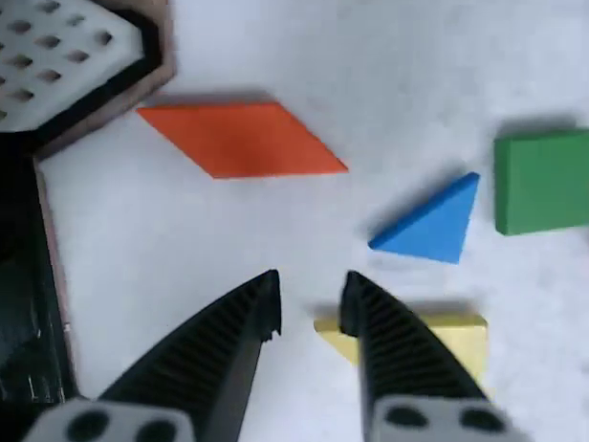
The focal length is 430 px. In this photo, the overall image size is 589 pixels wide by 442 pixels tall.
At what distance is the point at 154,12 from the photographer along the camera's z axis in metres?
0.14

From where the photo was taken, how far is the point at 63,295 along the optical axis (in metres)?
0.17

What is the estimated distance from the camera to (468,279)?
0.18 m

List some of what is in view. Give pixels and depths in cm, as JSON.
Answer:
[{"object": "small blue triangle", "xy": [434, 224], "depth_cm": 16.2}]

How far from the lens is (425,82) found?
154 mm

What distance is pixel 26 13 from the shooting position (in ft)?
0.44

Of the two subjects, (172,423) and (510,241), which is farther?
(510,241)

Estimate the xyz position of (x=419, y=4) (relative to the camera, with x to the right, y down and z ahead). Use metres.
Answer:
(0.043, -0.074, 0.148)

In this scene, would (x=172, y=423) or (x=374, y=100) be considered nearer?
(x=172, y=423)

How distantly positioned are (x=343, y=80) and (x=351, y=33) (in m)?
0.01

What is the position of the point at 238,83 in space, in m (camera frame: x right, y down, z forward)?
(-0.019, -0.048, 0.150)

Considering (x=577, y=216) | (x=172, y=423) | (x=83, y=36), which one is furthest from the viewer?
(x=577, y=216)

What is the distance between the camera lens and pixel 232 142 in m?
0.15

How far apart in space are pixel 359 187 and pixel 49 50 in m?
0.11

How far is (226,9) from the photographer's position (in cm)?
14.5

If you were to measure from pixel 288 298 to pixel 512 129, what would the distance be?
107mm

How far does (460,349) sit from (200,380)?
4.93 inches

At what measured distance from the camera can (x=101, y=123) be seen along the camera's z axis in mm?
152
